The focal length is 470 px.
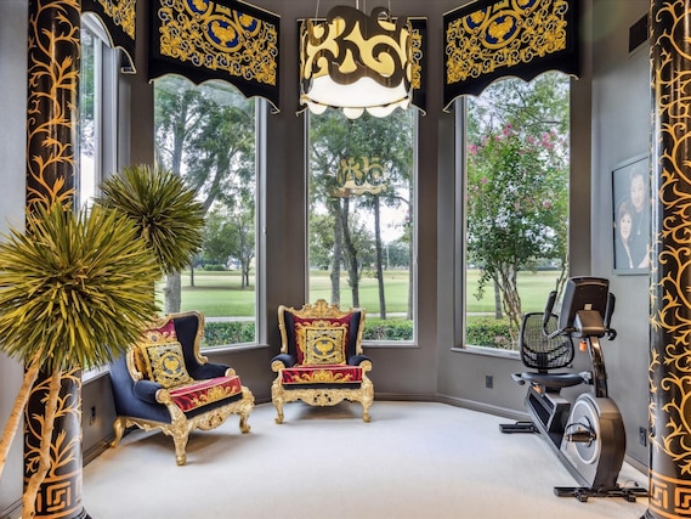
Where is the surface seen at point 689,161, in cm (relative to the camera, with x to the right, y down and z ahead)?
(183, -52, 249)

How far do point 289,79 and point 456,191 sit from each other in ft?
7.05

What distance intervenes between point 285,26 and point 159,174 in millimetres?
3059

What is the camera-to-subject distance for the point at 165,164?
444cm

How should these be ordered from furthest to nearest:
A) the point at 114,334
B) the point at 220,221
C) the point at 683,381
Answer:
the point at 220,221, the point at 683,381, the point at 114,334

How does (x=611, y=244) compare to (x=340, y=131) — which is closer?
(x=611, y=244)

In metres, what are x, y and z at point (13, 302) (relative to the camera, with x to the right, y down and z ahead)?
(-1.30, 0.17, 1.82)

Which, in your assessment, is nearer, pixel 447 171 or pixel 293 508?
pixel 293 508

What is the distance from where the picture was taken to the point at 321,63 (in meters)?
2.54

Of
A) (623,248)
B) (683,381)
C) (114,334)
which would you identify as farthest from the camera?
(623,248)

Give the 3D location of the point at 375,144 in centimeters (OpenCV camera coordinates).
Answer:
(33, -127, 513)

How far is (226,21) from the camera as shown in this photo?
454 cm

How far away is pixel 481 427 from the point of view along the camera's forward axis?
4150 millimetres

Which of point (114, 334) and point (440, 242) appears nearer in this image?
point (114, 334)

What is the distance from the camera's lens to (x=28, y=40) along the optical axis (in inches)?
91.2

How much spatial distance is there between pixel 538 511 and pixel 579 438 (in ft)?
1.73

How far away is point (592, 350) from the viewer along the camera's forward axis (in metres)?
3.00

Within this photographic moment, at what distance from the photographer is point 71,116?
2389 millimetres

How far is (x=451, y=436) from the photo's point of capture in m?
3.90

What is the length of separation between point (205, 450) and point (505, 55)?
4.28 m

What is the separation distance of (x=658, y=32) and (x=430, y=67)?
8.61 ft

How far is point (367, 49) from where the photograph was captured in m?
2.47

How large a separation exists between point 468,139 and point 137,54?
321cm
